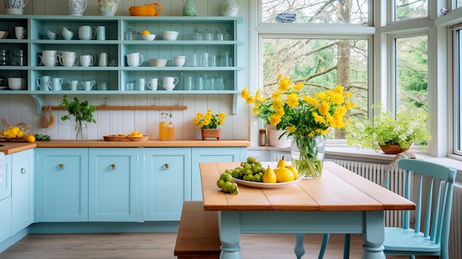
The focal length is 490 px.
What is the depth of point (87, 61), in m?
4.656
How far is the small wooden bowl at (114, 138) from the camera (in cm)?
458.6
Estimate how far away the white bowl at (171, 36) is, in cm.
468.8
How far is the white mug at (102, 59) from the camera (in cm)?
468.4
